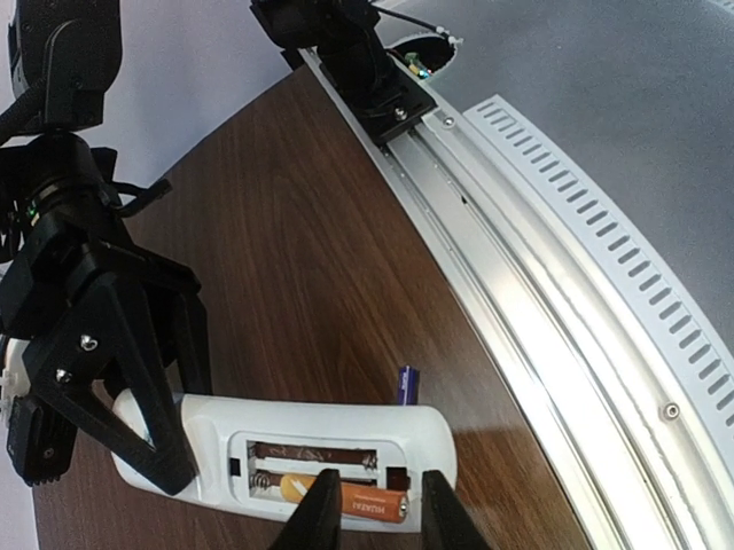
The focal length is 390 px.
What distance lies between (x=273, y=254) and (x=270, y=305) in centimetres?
4.9

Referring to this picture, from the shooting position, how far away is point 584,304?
0.701 feet

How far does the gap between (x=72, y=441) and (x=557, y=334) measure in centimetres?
28.7

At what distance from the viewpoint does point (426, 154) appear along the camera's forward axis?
12.29 inches

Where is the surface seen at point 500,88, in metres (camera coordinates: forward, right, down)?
(0.307, 0.112, -0.180)

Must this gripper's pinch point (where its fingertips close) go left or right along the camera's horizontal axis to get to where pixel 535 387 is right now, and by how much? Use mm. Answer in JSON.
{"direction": "right", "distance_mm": 92}

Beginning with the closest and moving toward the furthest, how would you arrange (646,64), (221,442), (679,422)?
(221,442) < (679,422) < (646,64)

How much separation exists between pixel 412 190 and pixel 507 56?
0.598 ft

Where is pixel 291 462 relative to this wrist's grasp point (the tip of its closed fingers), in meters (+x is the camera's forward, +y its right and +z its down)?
(0.022, -0.029, 0.005)

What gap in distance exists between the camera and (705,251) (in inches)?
7.36

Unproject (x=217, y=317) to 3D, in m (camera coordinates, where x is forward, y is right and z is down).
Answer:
(0.335, -0.147, 0.029)

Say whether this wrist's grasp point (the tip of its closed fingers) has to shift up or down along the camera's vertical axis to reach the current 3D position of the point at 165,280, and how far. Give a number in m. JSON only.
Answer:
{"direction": "up", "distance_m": 0.056}

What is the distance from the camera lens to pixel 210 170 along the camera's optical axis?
0.449 m

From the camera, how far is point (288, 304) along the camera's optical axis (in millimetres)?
306

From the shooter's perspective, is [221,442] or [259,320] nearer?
[221,442]

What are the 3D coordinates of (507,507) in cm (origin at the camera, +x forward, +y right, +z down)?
(18.7, 7.5, 12.6)

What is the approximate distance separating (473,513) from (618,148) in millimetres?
272

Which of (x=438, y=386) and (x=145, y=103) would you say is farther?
(x=145, y=103)

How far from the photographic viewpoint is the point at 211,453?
11.9 cm

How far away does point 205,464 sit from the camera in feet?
0.391

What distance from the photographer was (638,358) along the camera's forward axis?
0.188 m

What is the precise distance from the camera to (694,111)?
22.0cm

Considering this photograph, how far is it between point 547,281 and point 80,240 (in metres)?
0.248

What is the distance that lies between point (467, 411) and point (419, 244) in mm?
124

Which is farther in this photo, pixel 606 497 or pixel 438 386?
pixel 438 386

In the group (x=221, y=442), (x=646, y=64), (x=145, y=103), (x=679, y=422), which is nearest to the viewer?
(x=221, y=442)

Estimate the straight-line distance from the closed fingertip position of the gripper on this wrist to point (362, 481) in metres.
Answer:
0.018
